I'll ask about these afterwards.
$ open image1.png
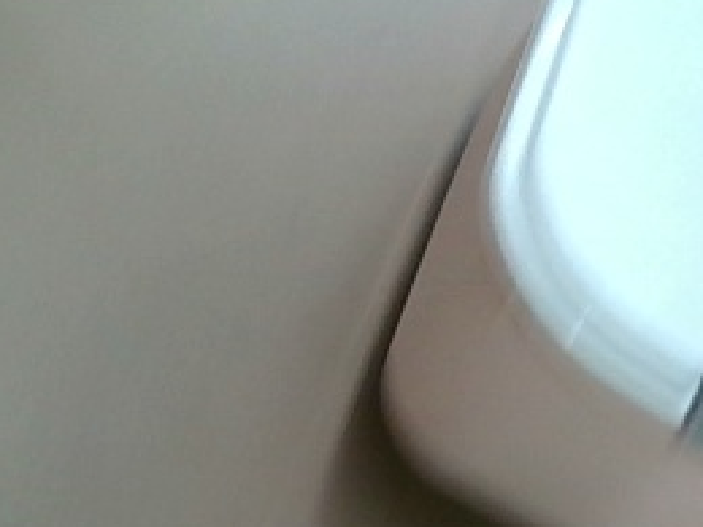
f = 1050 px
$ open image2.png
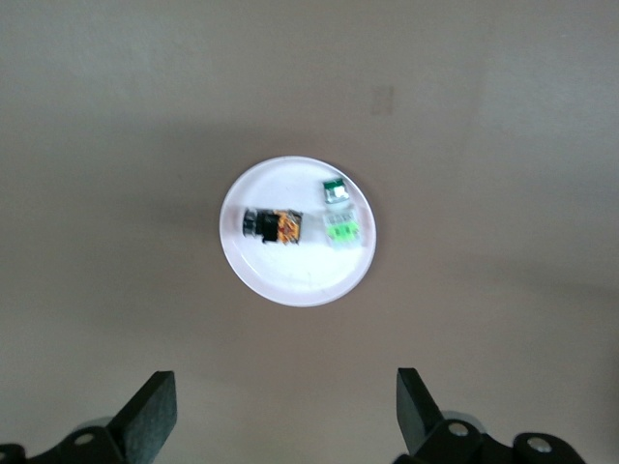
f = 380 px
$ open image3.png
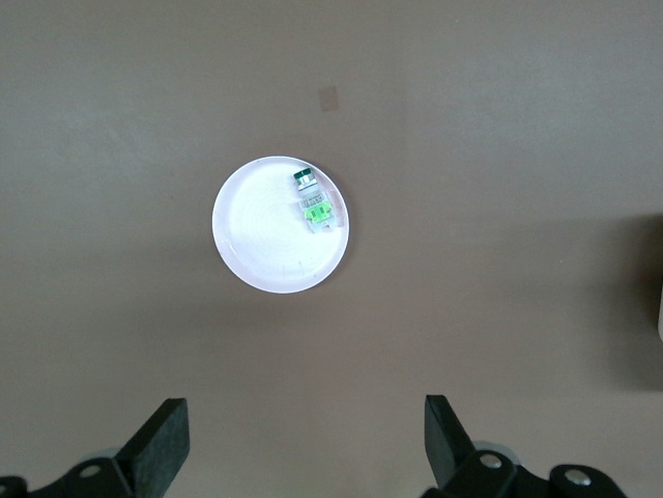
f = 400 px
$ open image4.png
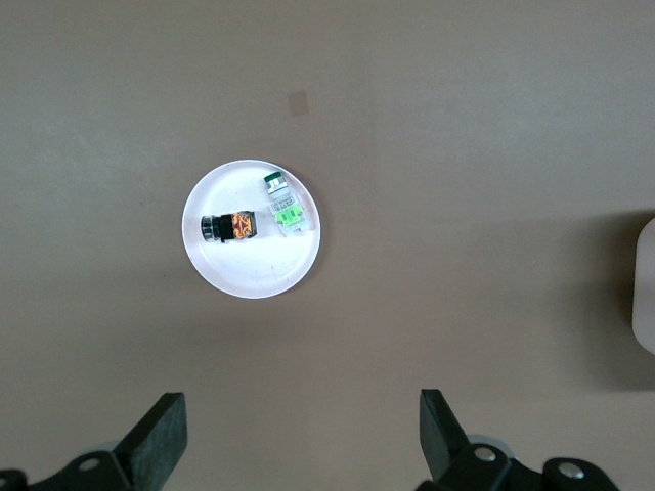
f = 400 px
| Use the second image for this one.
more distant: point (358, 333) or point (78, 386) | point (78, 386) |
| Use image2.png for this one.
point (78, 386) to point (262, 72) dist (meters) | 0.553 |
